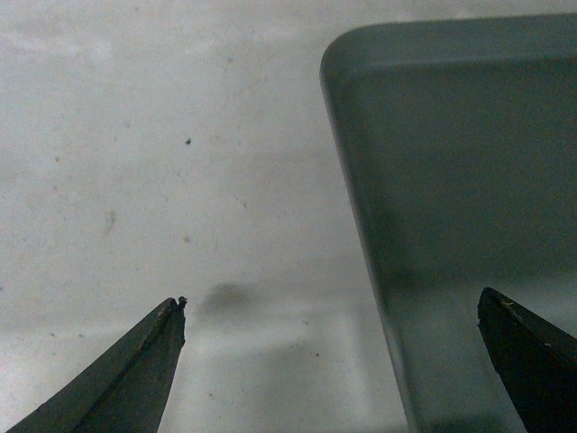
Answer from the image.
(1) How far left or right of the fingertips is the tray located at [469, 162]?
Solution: Right 6.2 centimetres.
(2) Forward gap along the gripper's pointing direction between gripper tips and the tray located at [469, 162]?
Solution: 6.2 centimetres.
